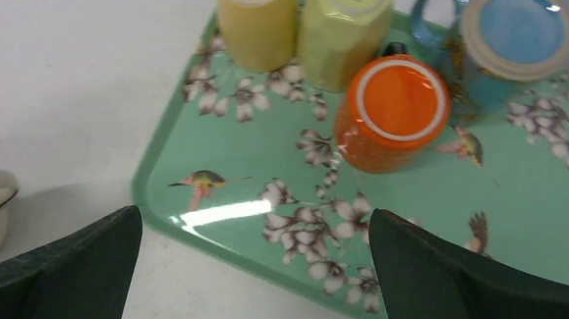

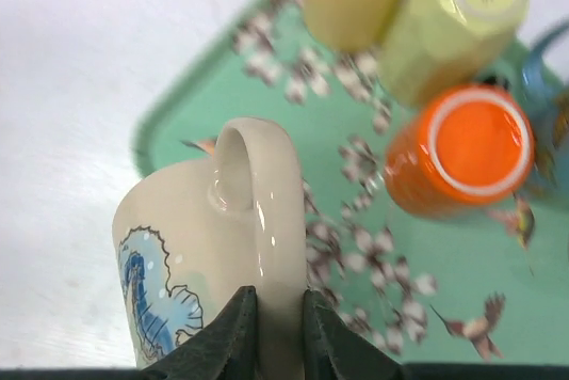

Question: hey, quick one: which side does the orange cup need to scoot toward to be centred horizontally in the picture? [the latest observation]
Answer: left

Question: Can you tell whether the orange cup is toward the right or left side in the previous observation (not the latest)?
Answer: right

